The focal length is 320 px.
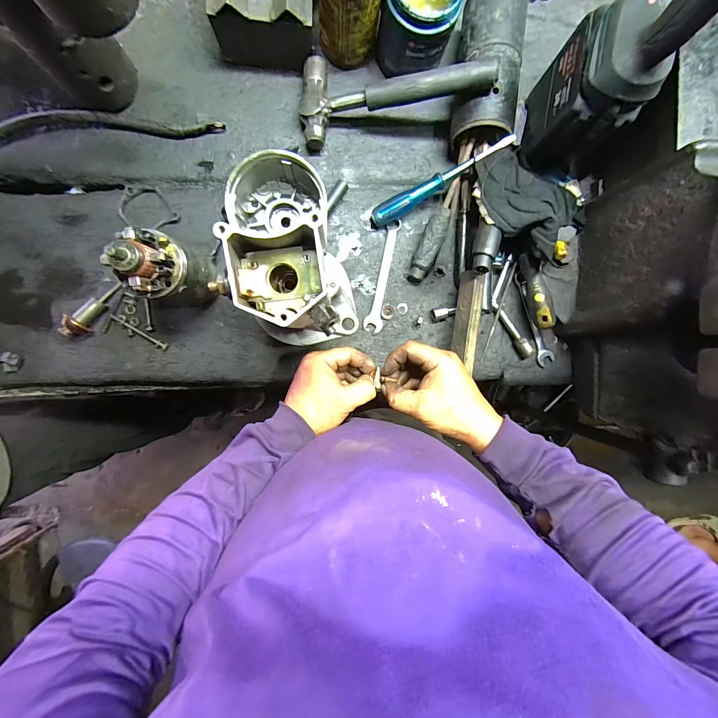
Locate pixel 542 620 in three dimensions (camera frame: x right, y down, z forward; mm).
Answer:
(97, 139, 170)

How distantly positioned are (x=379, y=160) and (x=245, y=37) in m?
0.210

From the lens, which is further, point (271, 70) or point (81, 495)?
point (81, 495)

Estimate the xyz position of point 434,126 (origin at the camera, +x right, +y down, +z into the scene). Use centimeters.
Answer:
(10.9, -33.8, 46.5)

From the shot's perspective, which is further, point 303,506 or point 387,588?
point 303,506

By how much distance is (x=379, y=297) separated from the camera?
476 mm

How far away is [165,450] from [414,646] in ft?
4.503

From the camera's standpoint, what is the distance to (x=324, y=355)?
0.360 metres

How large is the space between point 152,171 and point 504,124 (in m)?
0.467

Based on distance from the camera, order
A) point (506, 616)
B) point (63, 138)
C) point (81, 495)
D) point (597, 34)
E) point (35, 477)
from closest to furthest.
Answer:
point (506, 616), point (597, 34), point (63, 138), point (35, 477), point (81, 495)

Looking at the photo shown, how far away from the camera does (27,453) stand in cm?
54.9

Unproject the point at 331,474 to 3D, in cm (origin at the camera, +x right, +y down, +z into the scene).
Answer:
(-2.2, 9.2, 25.5)

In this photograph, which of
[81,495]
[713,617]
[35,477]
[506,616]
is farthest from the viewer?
[81,495]

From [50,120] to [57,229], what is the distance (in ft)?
0.440

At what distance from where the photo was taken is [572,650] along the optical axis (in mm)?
152

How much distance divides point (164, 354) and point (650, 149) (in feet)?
2.182

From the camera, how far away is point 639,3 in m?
0.308

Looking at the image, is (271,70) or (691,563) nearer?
(691,563)

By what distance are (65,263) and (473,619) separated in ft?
2.032

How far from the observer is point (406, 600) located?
185 millimetres

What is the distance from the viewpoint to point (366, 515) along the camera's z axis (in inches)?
8.74

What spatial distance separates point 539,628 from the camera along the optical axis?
16.5 cm

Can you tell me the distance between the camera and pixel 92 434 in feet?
2.171
